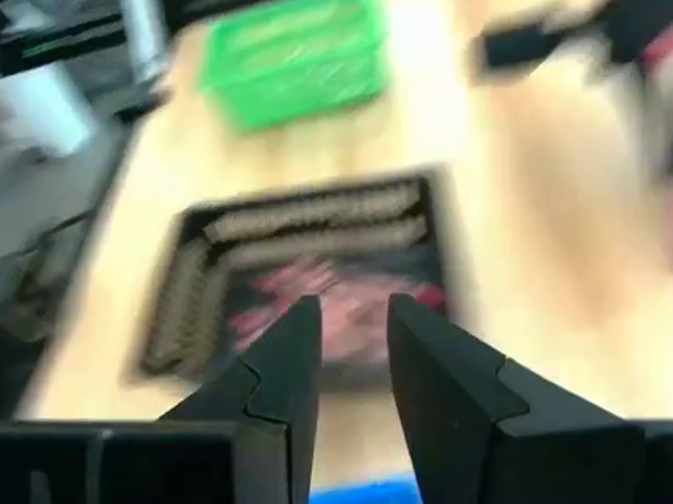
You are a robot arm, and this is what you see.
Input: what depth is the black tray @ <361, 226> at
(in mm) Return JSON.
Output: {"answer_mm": 301}
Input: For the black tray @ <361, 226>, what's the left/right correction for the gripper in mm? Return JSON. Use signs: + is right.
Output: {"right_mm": 19}
